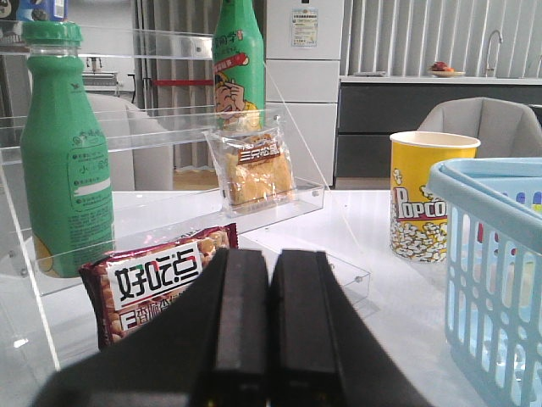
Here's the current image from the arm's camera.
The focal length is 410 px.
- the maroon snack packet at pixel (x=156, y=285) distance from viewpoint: 0.34 m
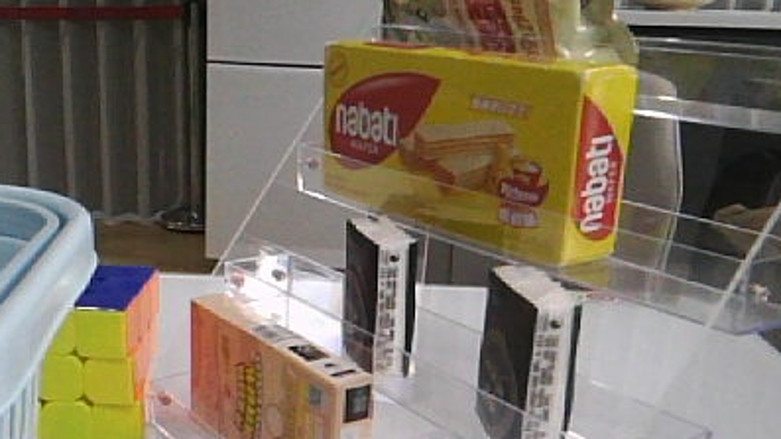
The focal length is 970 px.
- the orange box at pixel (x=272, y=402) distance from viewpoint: 0.52 m
